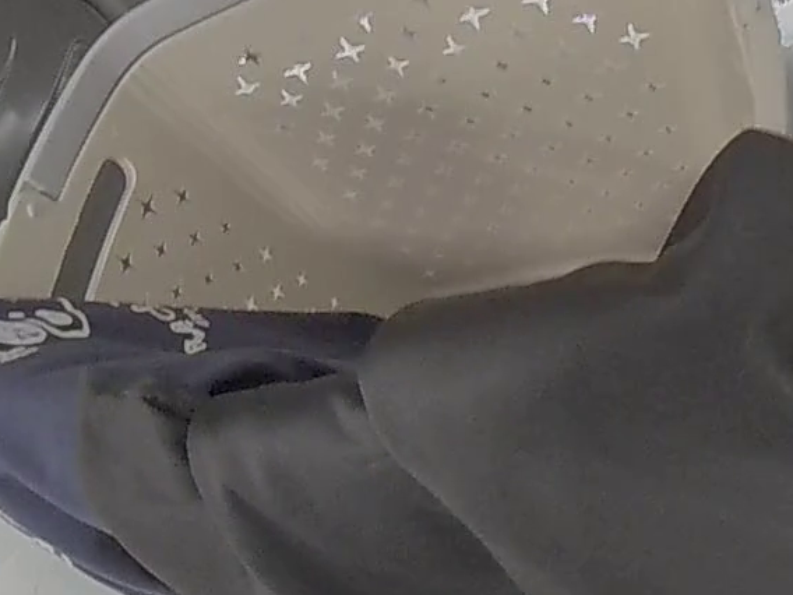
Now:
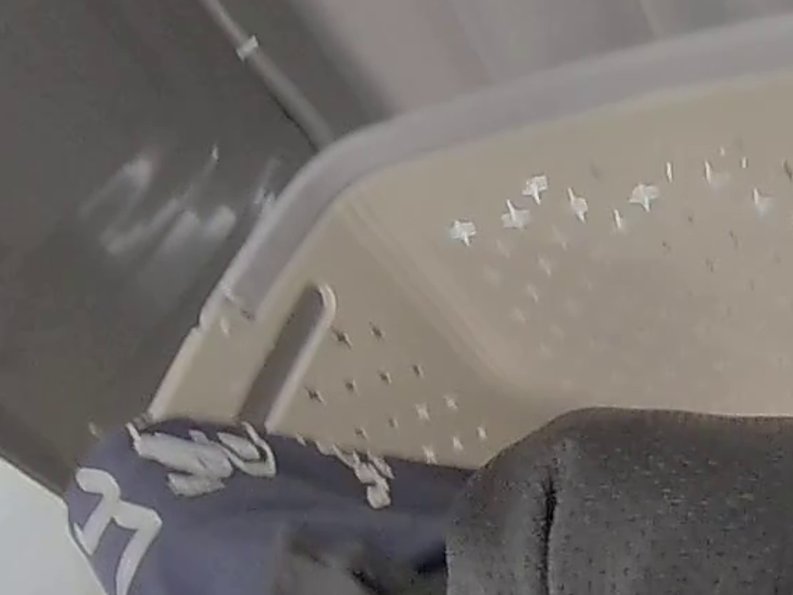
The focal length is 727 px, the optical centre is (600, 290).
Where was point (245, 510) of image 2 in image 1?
[56, 367]
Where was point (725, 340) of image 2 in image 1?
[514, 166]
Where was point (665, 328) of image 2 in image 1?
[456, 161]
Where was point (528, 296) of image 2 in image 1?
[323, 144]
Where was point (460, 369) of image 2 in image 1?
[270, 223]
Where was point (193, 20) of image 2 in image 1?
out of view
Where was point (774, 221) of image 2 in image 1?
[535, 47]
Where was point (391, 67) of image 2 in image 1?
out of view
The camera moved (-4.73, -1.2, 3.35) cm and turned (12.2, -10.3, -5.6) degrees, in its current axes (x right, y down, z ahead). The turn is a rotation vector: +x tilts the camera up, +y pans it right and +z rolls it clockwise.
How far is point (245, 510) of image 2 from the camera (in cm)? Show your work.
Same point in image 1: (56, 367)
Lens distortion: too large to triangulate
Depth by eye: about 24.6 cm
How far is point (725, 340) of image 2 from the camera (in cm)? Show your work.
Same point in image 1: (514, 166)
Lens distortion: small
Corrected for the turn = (514, 166) rotated by (-12.2, 10.3, 5.6) degrees = (650, 321)
Shift in x = 650 - 725 = -75 px
Pixels from centre = 650 - 600 = 50 px
Depth = (focal length * move right - pixels from centre * move ahead) / shift = (727 * (-4.73) - 50 * 3.35) / (-75) = (-3438.71 - 167.5) / (-75) = -3606.21 / (-75) = 48.1 cm
